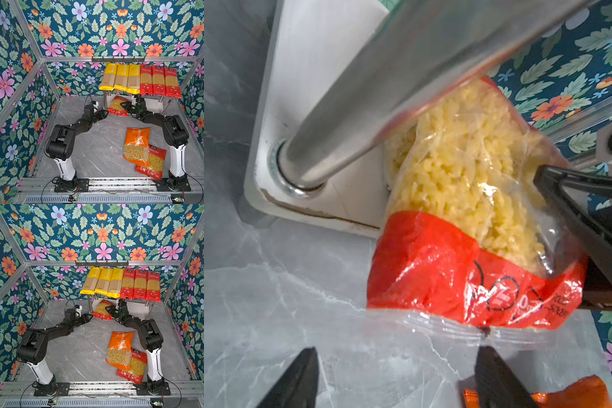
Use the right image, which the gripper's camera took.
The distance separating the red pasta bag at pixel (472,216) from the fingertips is 7.5 centimetres.
